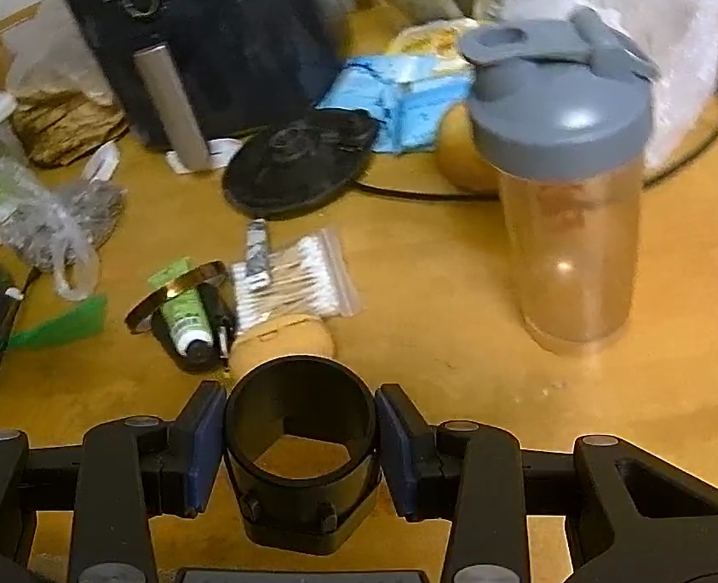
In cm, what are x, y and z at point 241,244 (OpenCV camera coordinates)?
(-10.2, -4.1, 55.3)

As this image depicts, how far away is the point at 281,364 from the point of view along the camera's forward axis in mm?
145

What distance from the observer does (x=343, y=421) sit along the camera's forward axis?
0.495ft

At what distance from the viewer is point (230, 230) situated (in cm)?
57.0

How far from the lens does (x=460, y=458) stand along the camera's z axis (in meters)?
0.106

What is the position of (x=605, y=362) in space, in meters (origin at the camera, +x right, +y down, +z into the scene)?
(0.153, 0.045, 0.376)

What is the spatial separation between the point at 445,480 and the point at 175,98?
533 millimetres

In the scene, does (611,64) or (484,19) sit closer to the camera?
(611,64)

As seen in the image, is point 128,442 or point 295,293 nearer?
point 128,442

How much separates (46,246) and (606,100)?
0.558 m

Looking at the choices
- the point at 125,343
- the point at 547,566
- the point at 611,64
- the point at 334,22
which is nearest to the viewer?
the point at 611,64

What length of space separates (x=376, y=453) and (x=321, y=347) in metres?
0.281

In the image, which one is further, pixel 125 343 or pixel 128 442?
pixel 125 343

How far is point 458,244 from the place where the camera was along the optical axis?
477 millimetres

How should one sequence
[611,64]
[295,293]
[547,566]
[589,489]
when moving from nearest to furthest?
[589,489]
[611,64]
[547,566]
[295,293]

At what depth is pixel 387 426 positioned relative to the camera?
12.5 cm

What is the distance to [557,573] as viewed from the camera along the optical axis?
0.289m

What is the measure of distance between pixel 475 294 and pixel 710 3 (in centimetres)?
28.4

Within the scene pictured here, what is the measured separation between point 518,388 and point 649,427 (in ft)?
0.282

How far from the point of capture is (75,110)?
2.646 feet

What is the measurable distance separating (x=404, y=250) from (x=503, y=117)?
0.738 feet

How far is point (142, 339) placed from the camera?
507 millimetres

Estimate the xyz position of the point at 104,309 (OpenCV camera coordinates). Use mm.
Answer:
(-229, 18, 546)
